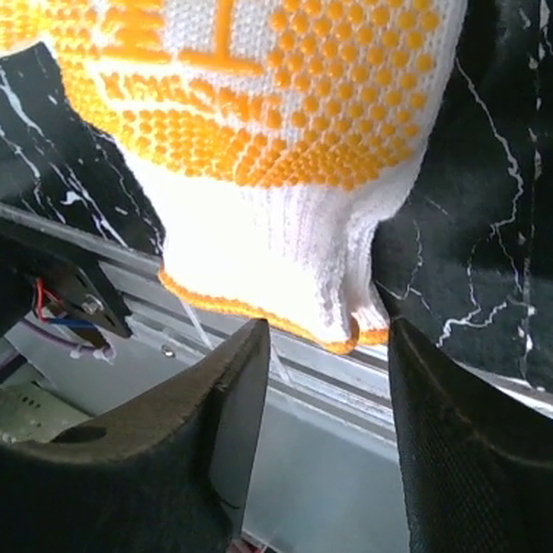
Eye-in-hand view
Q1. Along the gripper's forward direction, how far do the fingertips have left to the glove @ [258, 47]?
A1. ~0.021 m

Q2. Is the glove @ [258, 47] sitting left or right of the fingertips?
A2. left

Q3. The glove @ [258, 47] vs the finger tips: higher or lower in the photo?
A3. higher

